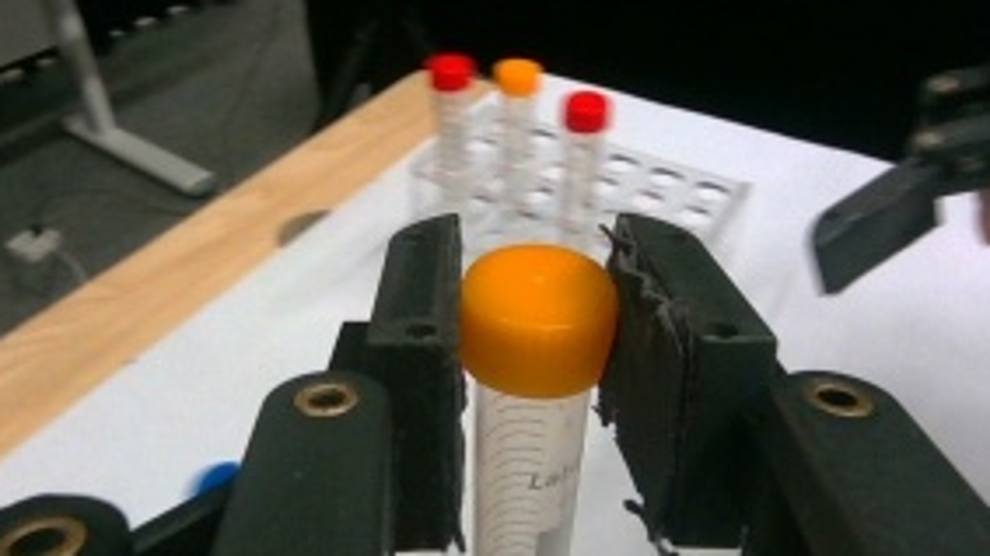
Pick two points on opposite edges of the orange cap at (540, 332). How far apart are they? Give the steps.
Real span ≈ 1.9 cm
Edge pixels: (540, 246), (540, 396)
Apparent span = 396 - 246 = 150 px
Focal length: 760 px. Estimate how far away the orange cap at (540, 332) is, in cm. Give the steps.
Distance from the camera = focal length × real span / apparent span = 760 × 1.9 / 150 = 9.6 cm
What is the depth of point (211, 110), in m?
1.917
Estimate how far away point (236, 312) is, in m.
0.412
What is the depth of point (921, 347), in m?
0.385
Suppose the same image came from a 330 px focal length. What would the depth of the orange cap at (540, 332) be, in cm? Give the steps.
Distance from the camera = focal length × real span / apparent span = 330 × 1.9 / 150 = 4.2 cm
